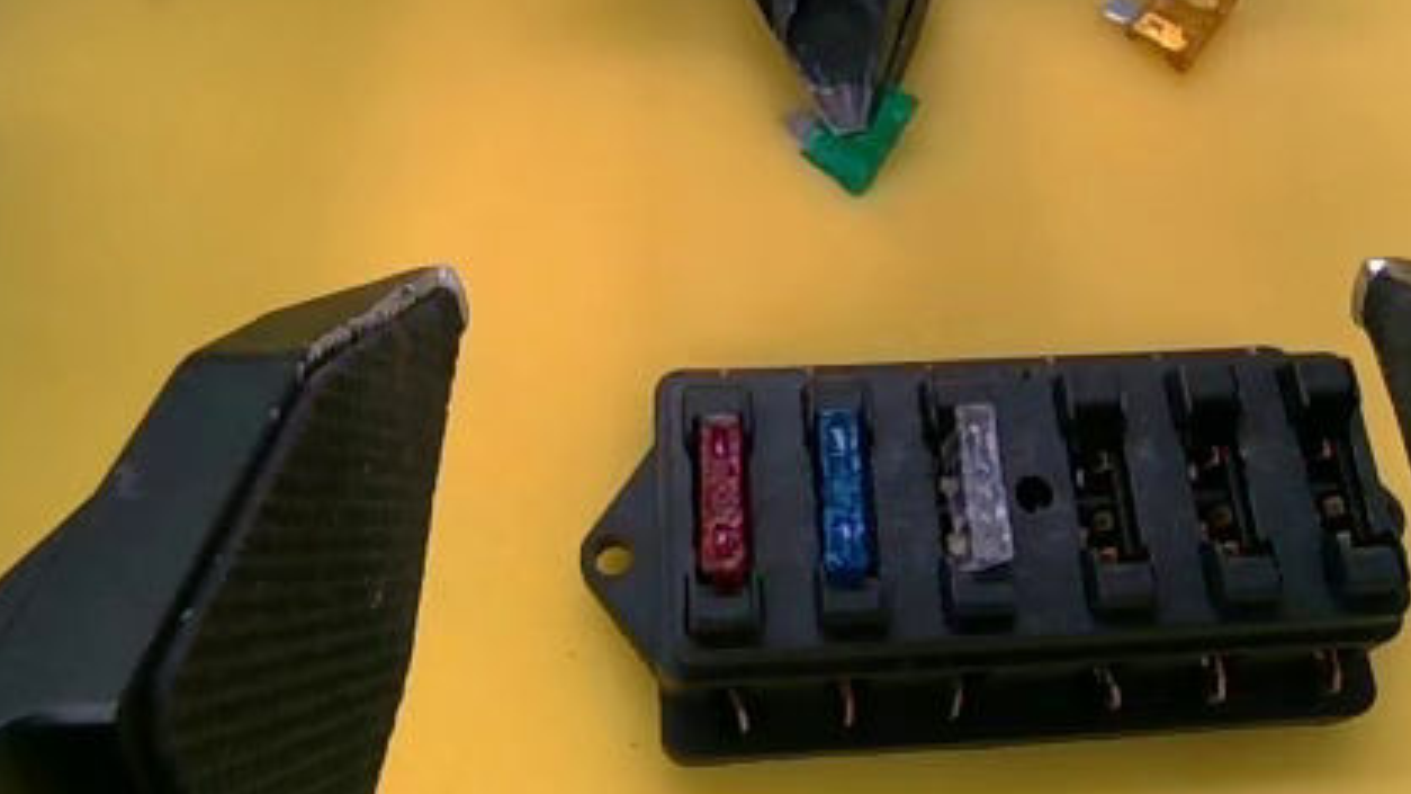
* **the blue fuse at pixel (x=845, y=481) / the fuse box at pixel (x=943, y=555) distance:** 1.5 centimeters
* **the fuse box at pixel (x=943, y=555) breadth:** 4.8 centimeters
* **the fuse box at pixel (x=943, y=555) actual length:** 10.4 centimeters
